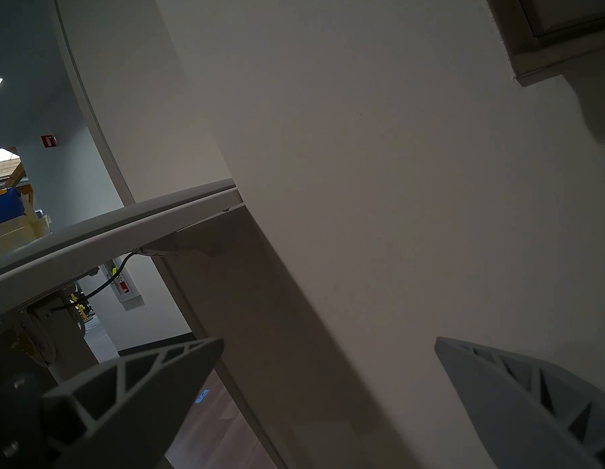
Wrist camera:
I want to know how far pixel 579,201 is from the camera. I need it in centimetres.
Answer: about 24.7 centimetres
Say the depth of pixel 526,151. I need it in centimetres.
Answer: about 25.3 centimetres
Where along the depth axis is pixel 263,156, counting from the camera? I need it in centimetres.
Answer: about 33.5 centimetres
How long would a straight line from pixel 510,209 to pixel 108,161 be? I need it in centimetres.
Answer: about 82.0 centimetres
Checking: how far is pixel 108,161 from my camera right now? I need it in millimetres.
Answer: about 756 millimetres
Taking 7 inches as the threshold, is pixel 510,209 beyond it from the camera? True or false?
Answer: true
